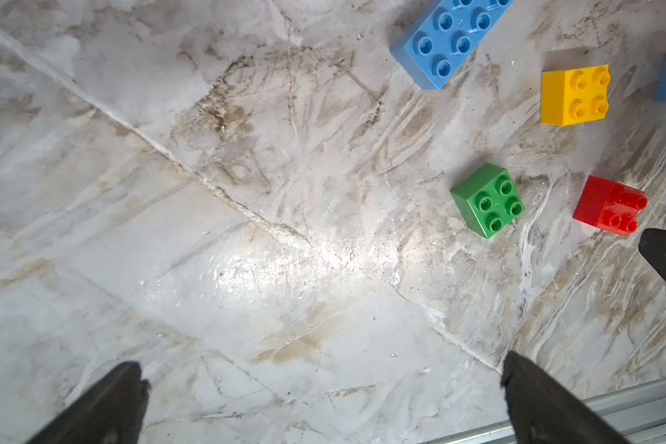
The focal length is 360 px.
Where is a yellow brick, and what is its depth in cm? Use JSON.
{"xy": [575, 88], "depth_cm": 22.0}
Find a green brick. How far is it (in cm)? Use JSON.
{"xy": [486, 196], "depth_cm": 22.2}
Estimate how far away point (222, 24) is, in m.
0.191
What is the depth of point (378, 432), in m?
0.270
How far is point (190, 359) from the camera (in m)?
0.226
